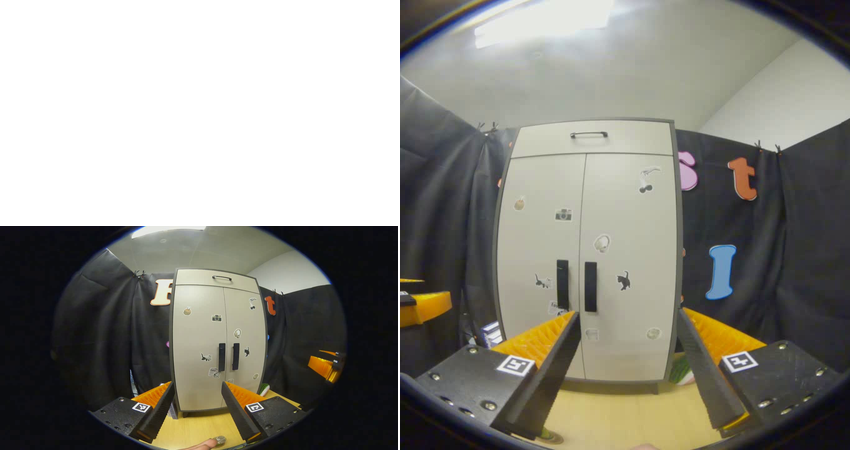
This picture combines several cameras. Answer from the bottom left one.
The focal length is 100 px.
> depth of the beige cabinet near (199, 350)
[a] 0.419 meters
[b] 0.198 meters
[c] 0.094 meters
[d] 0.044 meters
a
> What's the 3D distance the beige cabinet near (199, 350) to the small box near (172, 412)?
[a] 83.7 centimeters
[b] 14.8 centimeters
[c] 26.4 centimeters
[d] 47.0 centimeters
d
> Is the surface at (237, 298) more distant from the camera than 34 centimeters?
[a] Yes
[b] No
a
